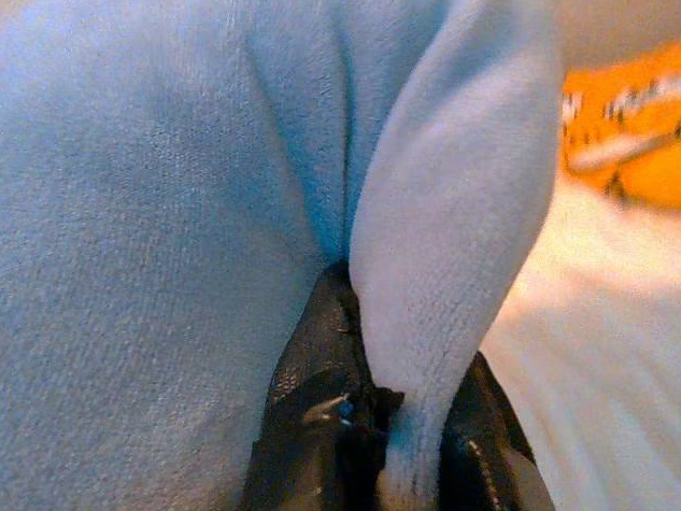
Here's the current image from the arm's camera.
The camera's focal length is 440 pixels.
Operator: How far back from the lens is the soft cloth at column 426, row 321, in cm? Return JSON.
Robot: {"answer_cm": 6}
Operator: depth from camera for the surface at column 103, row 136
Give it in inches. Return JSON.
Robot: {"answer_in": 3}
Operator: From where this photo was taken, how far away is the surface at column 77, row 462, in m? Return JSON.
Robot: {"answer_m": 0.06}
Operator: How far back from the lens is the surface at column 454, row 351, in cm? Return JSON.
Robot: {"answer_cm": 6}
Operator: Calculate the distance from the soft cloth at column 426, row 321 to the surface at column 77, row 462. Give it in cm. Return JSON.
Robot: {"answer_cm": 5}
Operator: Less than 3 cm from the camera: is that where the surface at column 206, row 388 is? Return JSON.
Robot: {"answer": false}
